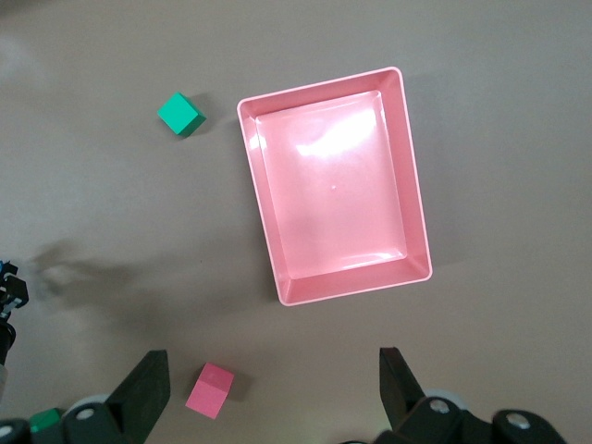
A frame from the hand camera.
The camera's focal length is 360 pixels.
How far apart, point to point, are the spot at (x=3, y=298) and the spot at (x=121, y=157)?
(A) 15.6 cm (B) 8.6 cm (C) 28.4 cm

(C)

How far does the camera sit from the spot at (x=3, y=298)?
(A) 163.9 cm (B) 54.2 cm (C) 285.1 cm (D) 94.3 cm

(B)

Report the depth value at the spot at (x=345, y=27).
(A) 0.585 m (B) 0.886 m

(A)

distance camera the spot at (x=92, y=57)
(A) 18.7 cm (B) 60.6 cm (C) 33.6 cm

(B)

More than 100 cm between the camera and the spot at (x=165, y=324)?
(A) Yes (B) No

(B)

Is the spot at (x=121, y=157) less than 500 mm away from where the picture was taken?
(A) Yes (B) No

(B)

